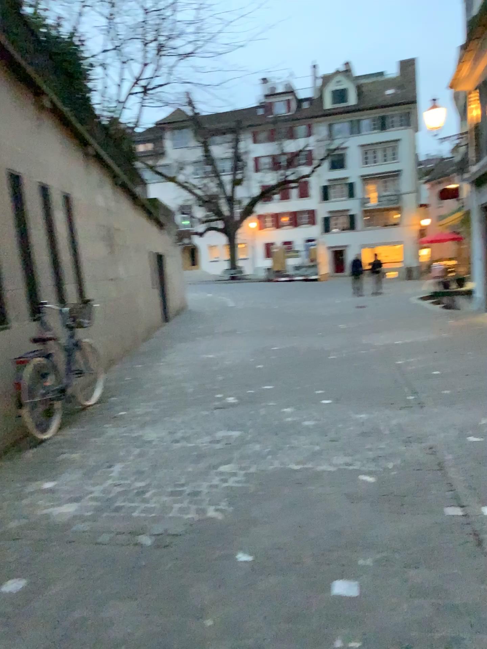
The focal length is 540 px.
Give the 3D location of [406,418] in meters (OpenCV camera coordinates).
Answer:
(1.42, 0.88, 4.69)

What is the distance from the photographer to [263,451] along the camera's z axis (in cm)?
403

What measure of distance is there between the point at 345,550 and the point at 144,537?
1.03 metres

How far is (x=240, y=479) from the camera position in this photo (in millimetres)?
3529

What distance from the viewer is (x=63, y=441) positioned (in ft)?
14.6

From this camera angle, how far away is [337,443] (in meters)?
4.15

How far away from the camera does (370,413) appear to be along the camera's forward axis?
486 centimetres

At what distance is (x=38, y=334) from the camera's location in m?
4.82

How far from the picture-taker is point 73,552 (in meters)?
2.67

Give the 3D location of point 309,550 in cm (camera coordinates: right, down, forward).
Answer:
(33, 113, 262)

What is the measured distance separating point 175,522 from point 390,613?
127 cm

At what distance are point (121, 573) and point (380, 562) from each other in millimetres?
1197

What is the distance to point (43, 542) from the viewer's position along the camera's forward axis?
2773 millimetres

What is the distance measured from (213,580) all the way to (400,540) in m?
0.97

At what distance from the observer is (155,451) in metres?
4.11

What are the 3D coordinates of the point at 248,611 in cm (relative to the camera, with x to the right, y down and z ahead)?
(2, 119, 218)
